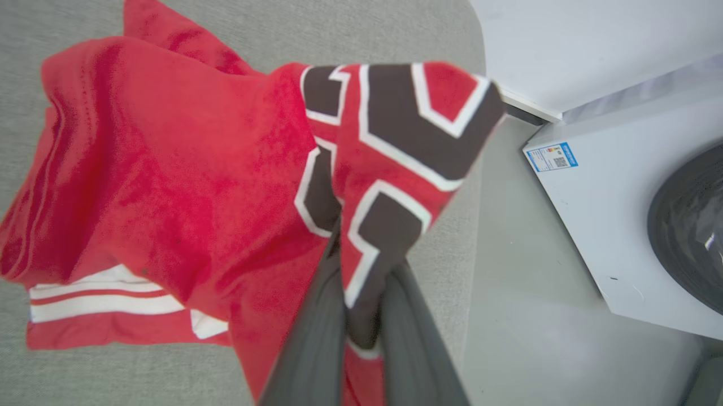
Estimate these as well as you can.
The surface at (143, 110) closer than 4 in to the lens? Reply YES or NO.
NO.
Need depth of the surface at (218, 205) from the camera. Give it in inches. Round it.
Approximately 5 in.
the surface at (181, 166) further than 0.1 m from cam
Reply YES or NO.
YES.
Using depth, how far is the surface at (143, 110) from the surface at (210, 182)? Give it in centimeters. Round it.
Approximately 5 cm.
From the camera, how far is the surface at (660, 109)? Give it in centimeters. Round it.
Approximately 51 cm.
